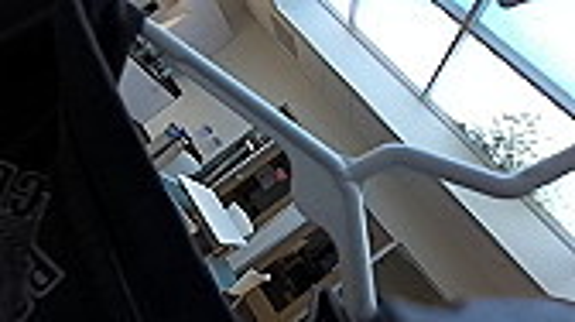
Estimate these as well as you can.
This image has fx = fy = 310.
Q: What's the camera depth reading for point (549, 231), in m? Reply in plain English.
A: Around 2.78 m.
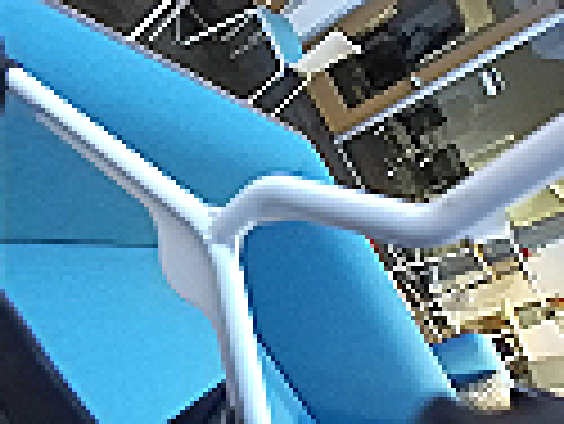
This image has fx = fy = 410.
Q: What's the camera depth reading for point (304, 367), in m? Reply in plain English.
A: Around 0.96 m.
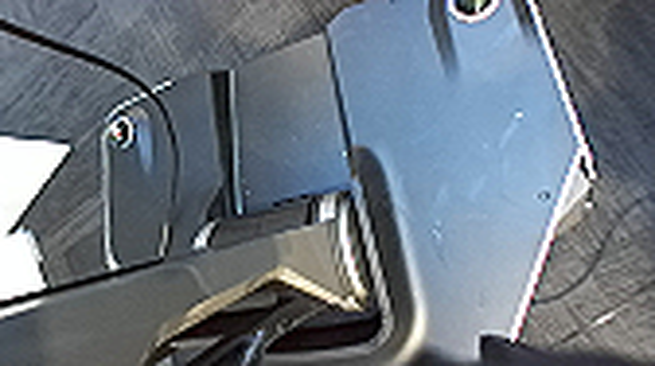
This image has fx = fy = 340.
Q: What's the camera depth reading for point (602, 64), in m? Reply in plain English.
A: Around 0.53 m.
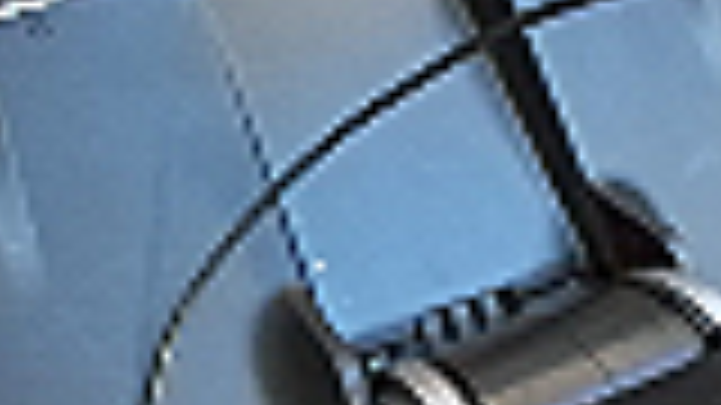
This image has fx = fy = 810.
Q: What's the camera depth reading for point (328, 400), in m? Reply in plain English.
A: Around 0.42 m.
